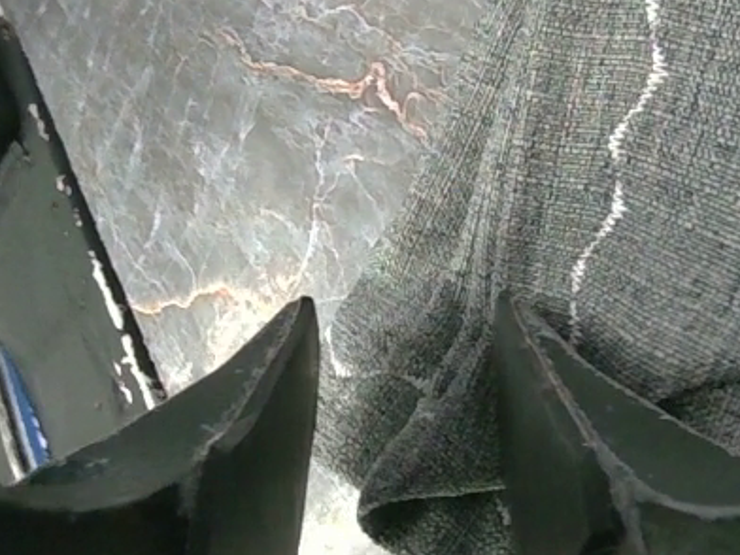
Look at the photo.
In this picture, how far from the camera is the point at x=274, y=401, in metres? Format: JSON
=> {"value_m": 0.100}
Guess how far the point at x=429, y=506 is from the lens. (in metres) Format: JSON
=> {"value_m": 0.159}
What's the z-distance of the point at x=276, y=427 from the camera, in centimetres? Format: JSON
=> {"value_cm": 10.2}
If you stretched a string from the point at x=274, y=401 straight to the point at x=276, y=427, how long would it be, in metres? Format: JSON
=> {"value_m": 0.004}
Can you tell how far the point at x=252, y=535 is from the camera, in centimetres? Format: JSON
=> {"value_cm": 8.8}
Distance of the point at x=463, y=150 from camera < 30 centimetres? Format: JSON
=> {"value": true}
